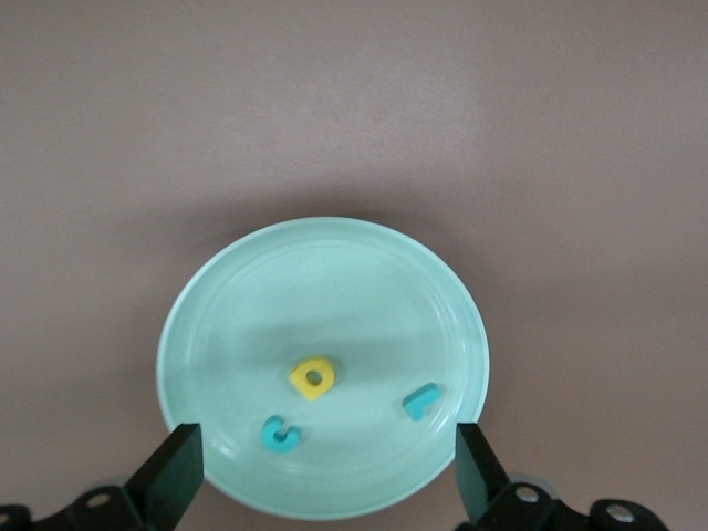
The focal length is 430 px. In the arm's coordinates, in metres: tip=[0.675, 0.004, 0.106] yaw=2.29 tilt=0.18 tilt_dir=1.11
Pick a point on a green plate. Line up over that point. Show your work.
Green plate: pixel (350, 292)
Spot straight below the gripper: (328, 325)
Offset right in the image ≈ 0.014 m
Offset up in the image ≈ 0.021 m
Image right, in the arm's axes = (cos(yaw), sin(yaw)) = (cos(2.29), sin(2.29)) = (-0.659, 0.752)
Image up, in the arm's axes = (-sin(yaw), cos(yaw)) = (-0.752, -0.659)
Move = offset right × image right + offset up × image up = 0.014 × (-0.659, 0.752) + 0.021 × (-0.752, -0.659) = (-0.025, -0.003) m
New position = tip + move = (0.675, 0.004) + (-0.025, -0.003) = (0.650, 0.001) m
Distance to move = √((-0.025)² + (-0.003)²) = 0.025 m
Lined up before moving (within 0.02 m)? 0.025 ≥ 0.02, so no
